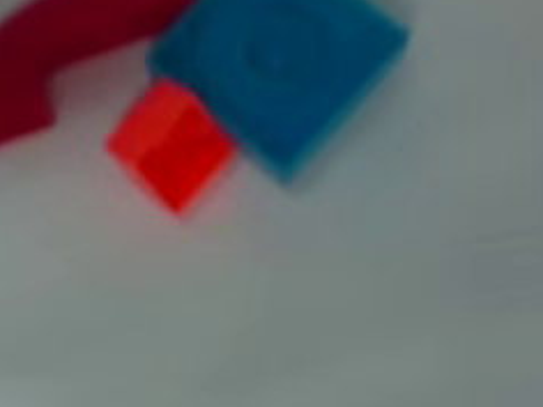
<question>Which has fewer pixel columns between it and the image's right edge: the blue block near column 286, row 47 or the dark red curved block near column 127, row 1?</question>
<answer>the blue block</answer>
<question>Which way should the small orange block near column 169, row 143 slide to reach the farther side edge of the photo, left or right?</question>
<answer>right</answer>
<question>To centre the dark red curved block near column 127, row 1 in view, should the wrist camera pan left or right?</question>
<answer>left</answer>
<question>Looking at this photo, which side of the small orange block near column 169, row 143 holds the blue block near column 286, row 47, left or right?</question>
<answer>right</answer>
<question>With pixel rows counted downward from the top edge, which has the larger row number, the dark red curved block near column 127, row 1 or the small orange block near column 169, row 143?</question>
<answer>the small orange block</answer>
